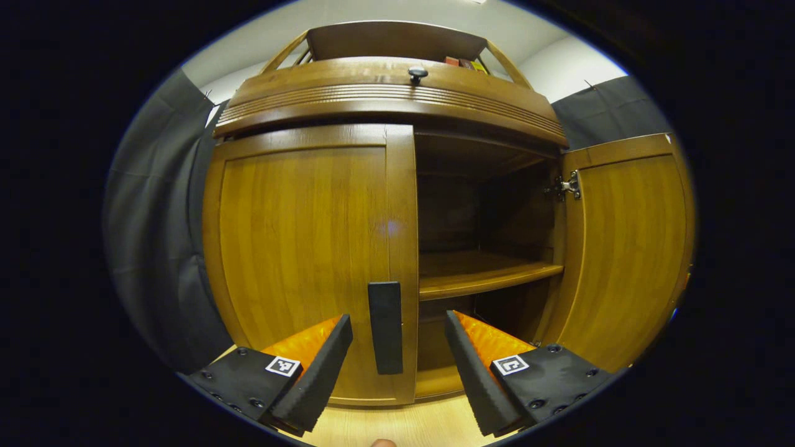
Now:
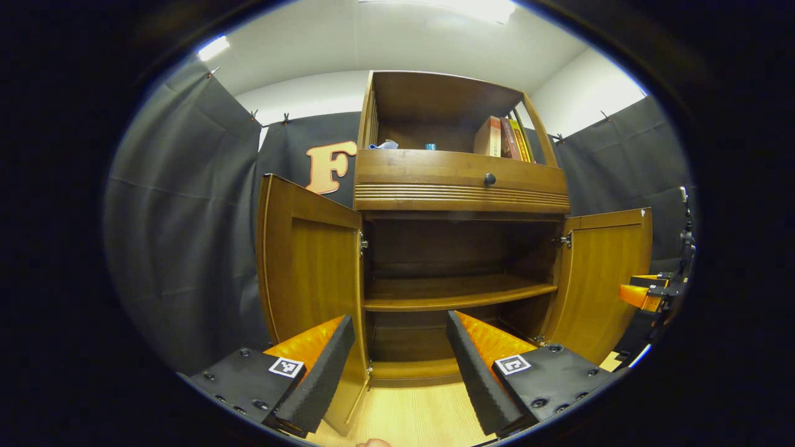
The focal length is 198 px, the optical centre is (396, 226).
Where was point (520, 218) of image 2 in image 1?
[486, 137]
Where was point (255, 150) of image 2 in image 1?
[201, 127]
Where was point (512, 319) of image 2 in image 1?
[492, 316]
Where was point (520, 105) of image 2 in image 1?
[486, 53]
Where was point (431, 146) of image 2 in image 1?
hidden
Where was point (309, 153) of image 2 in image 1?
hidden
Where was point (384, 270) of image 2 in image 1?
hidden
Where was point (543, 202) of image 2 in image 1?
[522, 121]
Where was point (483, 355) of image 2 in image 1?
on the gripper
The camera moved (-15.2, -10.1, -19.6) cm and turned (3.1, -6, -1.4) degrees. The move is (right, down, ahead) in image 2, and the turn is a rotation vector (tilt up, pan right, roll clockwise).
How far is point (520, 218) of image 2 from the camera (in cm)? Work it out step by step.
In image 1: (486, 137)
Lens distortion: too large to triangulate
Depth ≈ 41.8 cm
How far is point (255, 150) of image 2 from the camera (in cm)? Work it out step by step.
In image 1: (201, 127)
Lens distortion: too large to triangulate
Depth ≈ 81.4 cm
